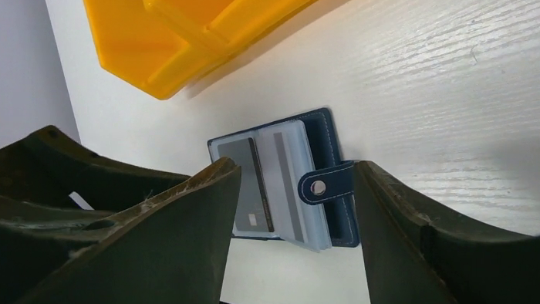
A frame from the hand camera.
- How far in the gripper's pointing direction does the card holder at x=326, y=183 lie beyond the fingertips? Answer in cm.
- 2.9 cm more.
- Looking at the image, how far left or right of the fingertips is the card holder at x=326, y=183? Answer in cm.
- That's 1.9 cm to the right.
